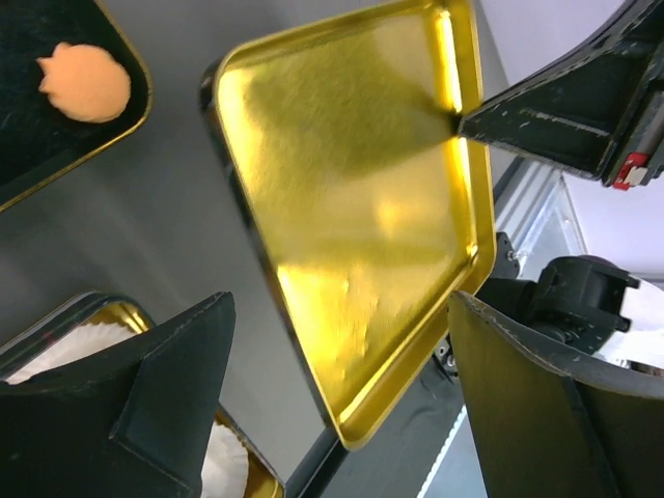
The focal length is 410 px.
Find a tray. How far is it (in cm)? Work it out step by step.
Position in the image: (360, 189)
Opposite edges: (325, 20), (429, 355)
Span in the image = √((429 - 325)² + (355 - 20)²) = 351 px
Actual span ≈ 17.6 cm
Depth = focal length · actual span / span in the image = 410 · 17.6 / 351 = 20.6 cm
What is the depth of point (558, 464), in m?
0.073
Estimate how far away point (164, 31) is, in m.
0.257
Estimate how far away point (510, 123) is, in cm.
22.8
